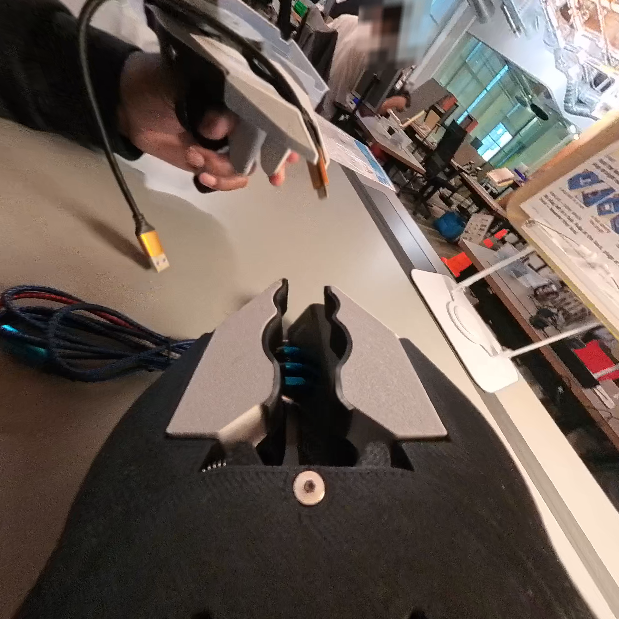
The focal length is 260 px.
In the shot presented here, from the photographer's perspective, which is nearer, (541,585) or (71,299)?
(541,585)

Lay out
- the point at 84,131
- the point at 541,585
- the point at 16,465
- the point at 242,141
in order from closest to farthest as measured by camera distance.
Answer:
the point at 541,585, the point at 16,465, the point at 242,141, the point at 84,131

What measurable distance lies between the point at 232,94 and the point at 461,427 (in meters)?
0.190

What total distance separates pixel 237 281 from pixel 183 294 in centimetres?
5.1

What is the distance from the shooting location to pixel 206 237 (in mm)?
254

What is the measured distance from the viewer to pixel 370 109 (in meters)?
1.898

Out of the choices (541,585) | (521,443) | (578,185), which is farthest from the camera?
(578,185)

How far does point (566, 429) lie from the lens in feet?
4.680

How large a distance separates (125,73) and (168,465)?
0.280 meters

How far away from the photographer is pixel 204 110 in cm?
16.5

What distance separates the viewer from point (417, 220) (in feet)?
12.578

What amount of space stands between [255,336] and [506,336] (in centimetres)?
177.3

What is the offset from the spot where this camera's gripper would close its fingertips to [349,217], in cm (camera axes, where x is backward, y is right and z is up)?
(-30.5, 7.3, 14.9)

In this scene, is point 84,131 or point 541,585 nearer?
point 541,585

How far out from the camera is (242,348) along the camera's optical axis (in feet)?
0.296

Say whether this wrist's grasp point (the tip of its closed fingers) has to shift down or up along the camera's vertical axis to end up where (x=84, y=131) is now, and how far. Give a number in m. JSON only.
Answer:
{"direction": "up", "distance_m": 0.140}

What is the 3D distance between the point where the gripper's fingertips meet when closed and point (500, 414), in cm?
37.6

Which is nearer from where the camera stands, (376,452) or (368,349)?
(376,452)

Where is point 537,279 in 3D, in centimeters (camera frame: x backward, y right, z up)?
(-173.1, 152.0, 20.1)

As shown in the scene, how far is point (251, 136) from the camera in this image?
168 mm

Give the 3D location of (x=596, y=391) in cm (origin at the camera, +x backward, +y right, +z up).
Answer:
(-124.5, 137.6, -39.2)

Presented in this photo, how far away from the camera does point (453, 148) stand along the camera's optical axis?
132.74 inches

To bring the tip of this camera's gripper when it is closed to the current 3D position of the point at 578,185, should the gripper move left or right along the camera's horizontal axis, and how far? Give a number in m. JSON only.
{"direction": "right", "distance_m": 0.405}

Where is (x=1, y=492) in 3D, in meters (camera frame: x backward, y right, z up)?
(-0.111, -0.132, -0.079)

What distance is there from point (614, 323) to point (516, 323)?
4.375 ft

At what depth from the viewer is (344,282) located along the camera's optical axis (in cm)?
33.8

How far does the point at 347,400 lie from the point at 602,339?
7.272 feet
